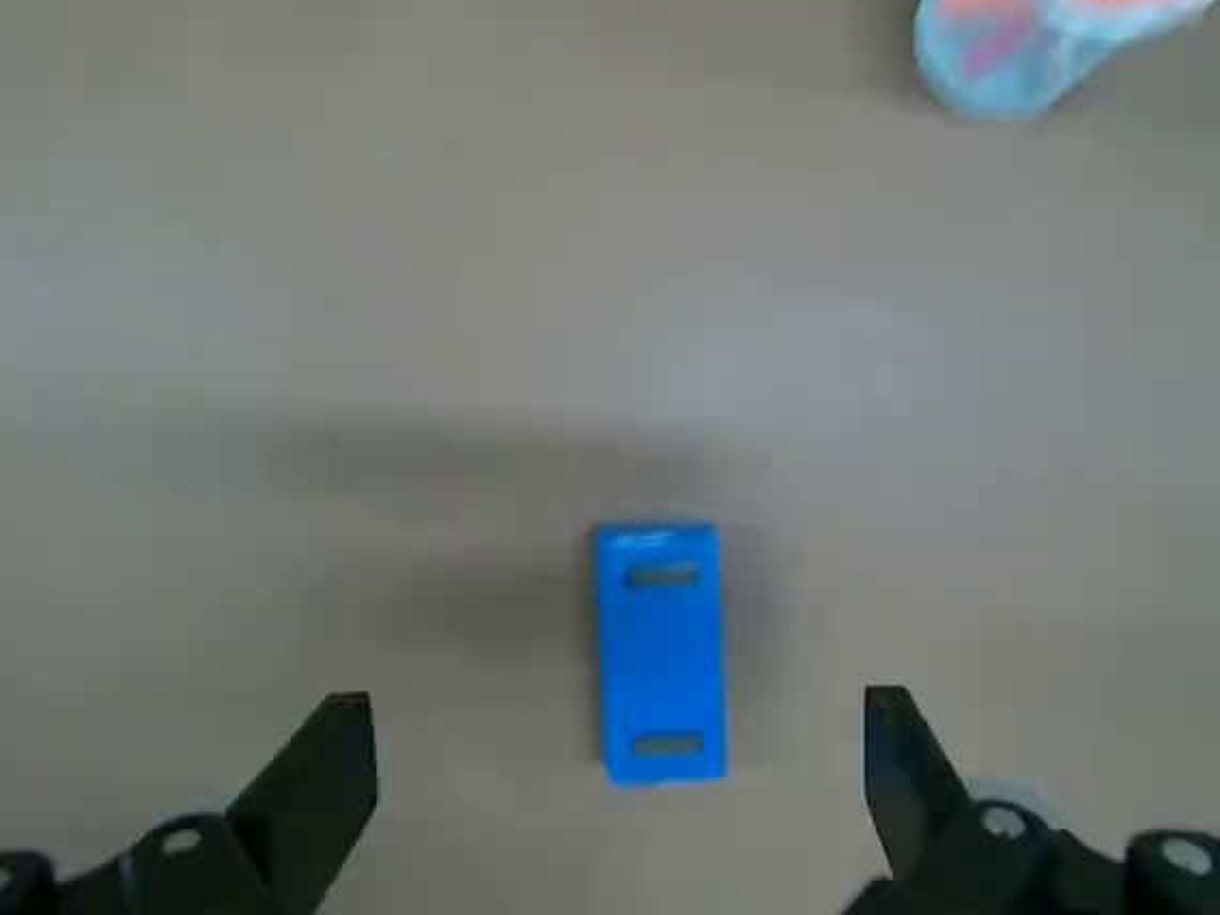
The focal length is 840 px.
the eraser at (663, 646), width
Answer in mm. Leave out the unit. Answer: 54
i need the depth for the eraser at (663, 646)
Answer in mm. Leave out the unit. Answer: 352
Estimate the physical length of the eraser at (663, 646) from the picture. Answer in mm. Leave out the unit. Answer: 110
